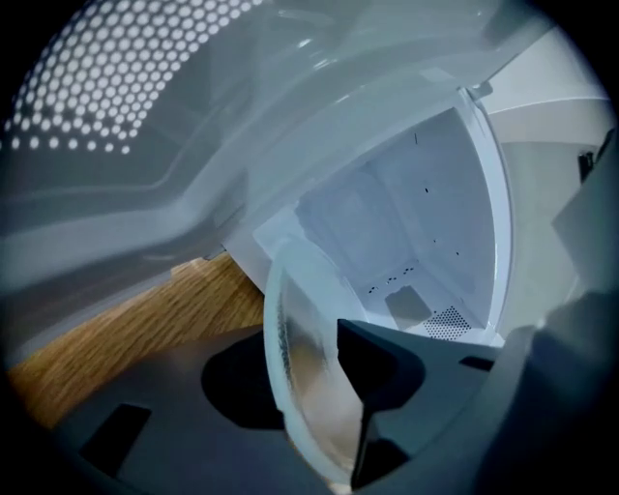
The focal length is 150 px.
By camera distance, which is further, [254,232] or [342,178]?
[342,178]

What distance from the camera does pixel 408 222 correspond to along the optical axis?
28.0 centimetres

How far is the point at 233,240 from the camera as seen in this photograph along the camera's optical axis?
3.74 inches

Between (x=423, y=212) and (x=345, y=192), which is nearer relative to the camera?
(x=423, y=212)

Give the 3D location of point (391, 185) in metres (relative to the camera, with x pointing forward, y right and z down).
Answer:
(0.255, 0.160, -0.125)

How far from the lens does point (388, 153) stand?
183 mm

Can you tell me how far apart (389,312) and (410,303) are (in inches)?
1.89

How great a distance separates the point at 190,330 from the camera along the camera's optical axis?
0.217ft

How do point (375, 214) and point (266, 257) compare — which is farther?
point (375, 214)

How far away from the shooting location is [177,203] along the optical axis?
0.04 meters

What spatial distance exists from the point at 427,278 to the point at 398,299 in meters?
0.08

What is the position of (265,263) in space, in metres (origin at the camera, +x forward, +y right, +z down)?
(0.101, -0.032, 0.011)

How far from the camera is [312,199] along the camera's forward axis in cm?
31.3

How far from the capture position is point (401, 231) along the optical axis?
12.35 inches

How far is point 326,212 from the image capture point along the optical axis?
1.061ft

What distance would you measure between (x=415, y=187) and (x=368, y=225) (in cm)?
14.1

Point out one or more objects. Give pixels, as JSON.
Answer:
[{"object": "clear round glass turntable plate", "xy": [305, 388]}]

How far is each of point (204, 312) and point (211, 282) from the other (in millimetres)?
24
